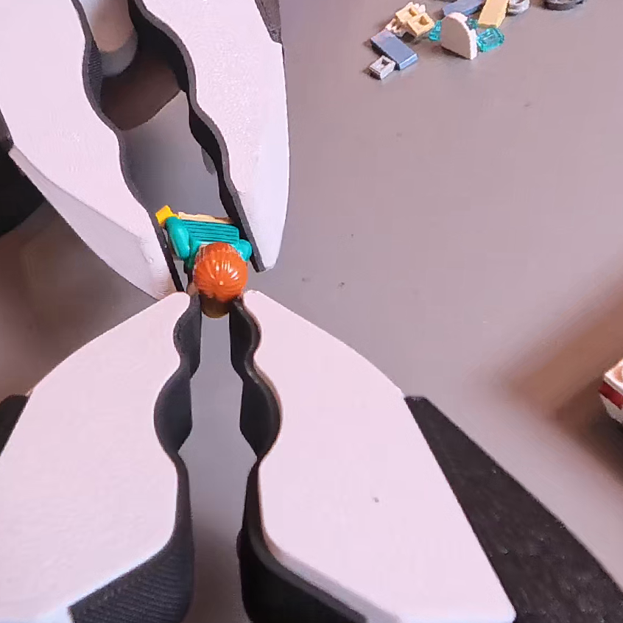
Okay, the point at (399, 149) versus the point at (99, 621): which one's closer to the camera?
point at (99, 621)

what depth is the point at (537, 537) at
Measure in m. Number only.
0.077

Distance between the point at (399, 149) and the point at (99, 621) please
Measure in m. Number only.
0.206

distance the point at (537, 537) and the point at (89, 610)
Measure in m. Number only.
0.054

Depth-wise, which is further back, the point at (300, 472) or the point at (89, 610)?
point at (300, 472)

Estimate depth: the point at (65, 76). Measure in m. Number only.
0.139

